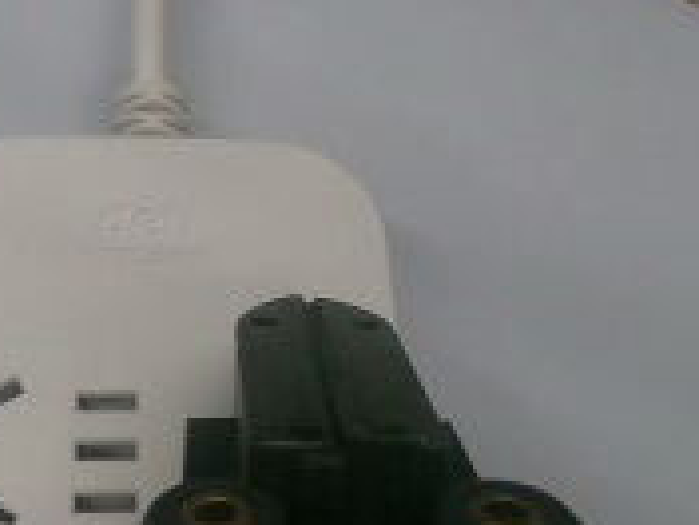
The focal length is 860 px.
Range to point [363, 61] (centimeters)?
18.2
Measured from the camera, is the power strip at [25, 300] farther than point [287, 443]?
yes
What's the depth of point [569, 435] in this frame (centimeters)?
15.8
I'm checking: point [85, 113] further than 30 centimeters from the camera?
no
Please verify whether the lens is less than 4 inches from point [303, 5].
no
